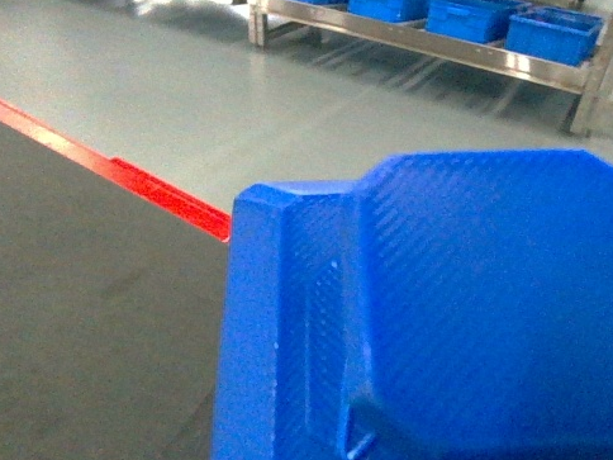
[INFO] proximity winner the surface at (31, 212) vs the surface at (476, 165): surface at (476, 165)
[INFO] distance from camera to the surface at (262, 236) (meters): 0.096
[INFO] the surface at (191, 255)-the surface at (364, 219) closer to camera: surface at (364, 219)
